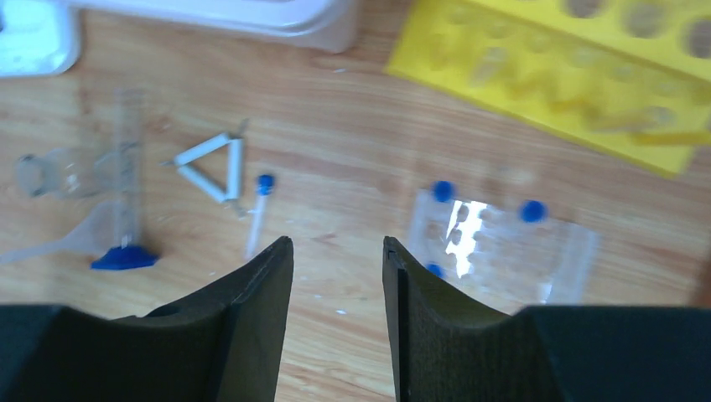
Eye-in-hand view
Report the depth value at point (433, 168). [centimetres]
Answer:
30.6 centimetres
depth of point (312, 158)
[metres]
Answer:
0.324 metres
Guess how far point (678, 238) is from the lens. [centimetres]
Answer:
27.8 centimetres
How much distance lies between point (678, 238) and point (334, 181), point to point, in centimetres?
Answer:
27.8 centimetres
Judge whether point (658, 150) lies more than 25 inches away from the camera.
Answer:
no
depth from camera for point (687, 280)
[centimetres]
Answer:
28.1 centimetres
